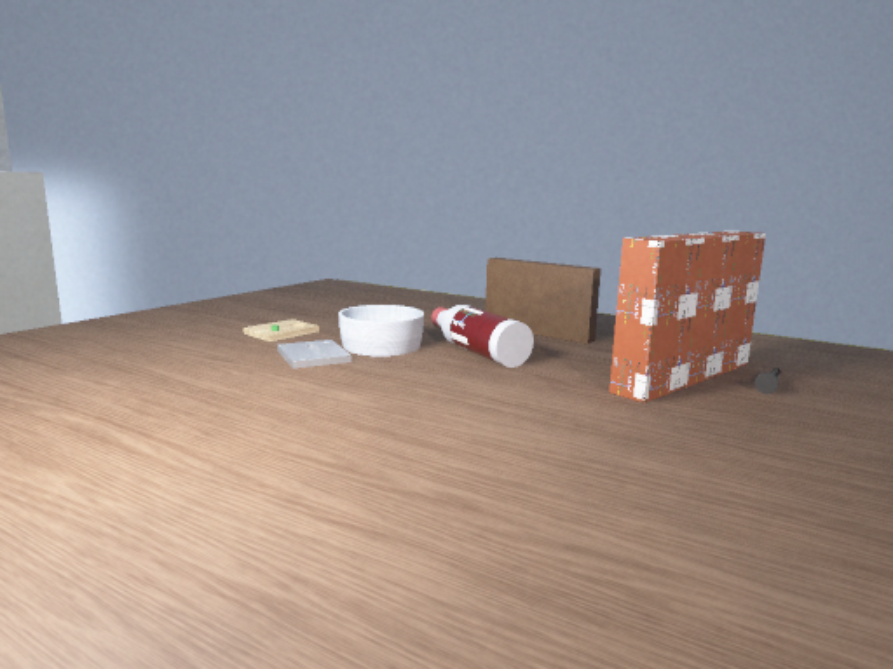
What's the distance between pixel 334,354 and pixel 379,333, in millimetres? 64
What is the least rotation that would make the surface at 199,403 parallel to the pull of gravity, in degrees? 90
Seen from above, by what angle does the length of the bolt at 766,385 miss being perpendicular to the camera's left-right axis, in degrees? 37
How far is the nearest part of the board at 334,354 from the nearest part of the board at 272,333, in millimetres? 54
